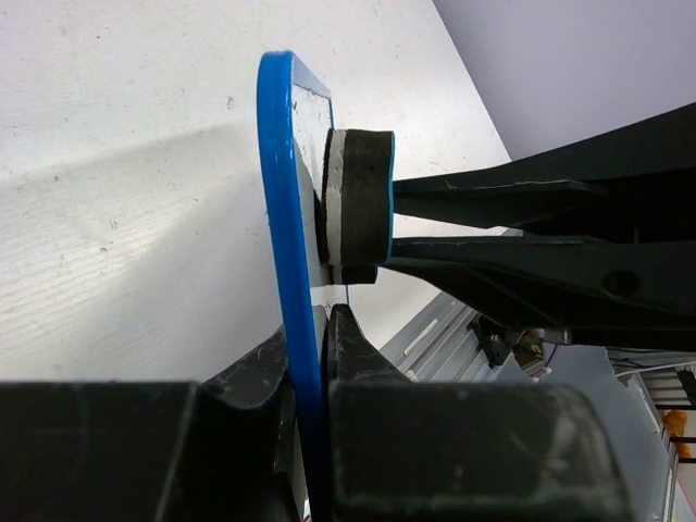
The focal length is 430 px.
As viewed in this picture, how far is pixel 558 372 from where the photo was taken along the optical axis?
0.644 metres

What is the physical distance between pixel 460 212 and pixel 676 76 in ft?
2.240

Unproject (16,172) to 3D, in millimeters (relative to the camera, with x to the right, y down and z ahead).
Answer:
(-205, -59, 268)

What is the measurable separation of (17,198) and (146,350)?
0.408 ft

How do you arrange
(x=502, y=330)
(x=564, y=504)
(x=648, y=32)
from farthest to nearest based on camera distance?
(x=648, y=32)
(x=502, y=330)
(x=564, y=504)

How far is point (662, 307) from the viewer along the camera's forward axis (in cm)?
10.8

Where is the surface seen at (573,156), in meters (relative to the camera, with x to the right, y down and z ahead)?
(0.068, -0.032, 0.124)

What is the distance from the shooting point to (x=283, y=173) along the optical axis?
71 mm

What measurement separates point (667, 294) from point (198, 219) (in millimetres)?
306

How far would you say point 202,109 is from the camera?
1.208 feet

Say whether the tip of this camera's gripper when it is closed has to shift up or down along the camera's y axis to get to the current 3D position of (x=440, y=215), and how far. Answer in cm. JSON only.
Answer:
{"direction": "up", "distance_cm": 3.5}

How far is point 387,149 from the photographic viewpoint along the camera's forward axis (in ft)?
0.376

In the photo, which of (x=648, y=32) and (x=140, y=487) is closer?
(x=140, y=487)

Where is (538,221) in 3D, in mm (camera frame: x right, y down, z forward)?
(72, -16, 153)

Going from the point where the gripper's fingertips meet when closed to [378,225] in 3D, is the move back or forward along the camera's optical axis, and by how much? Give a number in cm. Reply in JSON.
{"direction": "back", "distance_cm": 3.7}

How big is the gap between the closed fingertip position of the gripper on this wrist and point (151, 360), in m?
0.192

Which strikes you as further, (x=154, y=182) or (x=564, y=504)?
(x=154, y=182)

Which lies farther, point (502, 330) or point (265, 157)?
point (502, 330)

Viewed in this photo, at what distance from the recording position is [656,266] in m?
0.109

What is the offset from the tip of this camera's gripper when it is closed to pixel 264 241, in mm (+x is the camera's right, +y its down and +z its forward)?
(-60, -37, 224)

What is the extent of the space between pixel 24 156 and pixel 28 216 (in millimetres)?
42

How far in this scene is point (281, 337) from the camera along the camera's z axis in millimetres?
108

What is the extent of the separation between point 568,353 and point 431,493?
0.756 metres

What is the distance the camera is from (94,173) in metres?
0.297

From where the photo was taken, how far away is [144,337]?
0.950 feet

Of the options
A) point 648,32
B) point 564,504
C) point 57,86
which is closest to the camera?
point 564,504

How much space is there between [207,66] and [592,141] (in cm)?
35.4
